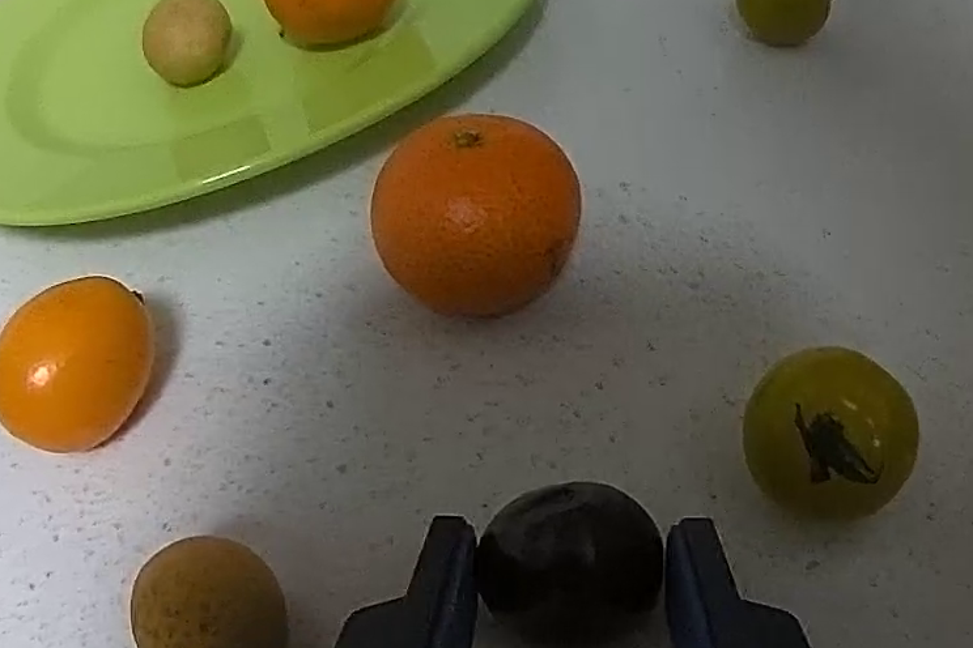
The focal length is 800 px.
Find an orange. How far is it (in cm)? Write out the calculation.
Position in the image: (474, 208)
Opposite edges: (370, 214), (580, 214)
Size in the image = 580 - 370 = 210 px
True size ~ 4.0 cm
Depth = focal length * true size / size in the image = 800 * 4.0 / 210 = 15.2 cm
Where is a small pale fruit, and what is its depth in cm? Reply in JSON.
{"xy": [190, 25], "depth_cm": 19.7}
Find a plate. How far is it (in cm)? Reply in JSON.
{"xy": [45, 119], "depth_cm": 20.4}
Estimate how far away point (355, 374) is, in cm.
15.4
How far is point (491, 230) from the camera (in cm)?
14.2
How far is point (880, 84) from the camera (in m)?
0.212
